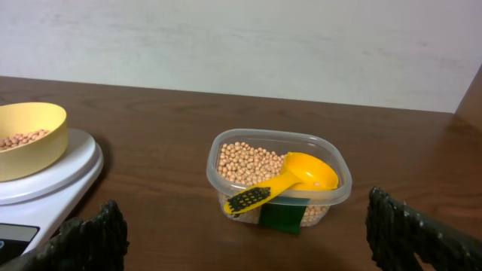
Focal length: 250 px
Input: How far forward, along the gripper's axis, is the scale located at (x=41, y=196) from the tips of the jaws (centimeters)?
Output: 14.5 cm
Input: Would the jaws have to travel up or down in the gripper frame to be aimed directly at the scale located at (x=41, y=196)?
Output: down
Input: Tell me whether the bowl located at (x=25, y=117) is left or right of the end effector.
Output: left
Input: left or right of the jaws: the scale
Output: left
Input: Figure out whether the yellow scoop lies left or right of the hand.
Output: right
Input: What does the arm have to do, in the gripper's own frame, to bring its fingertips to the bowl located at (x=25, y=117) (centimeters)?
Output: left 28.4 cm, down 4.1 cm and forward 22.8 cm
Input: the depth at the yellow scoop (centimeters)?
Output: 29.6 cm
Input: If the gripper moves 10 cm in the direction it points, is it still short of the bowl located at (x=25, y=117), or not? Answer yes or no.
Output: yes
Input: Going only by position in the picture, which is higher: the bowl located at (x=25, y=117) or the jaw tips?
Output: the bowl located at (x=25, y=117)
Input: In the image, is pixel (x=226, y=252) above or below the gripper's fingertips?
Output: below
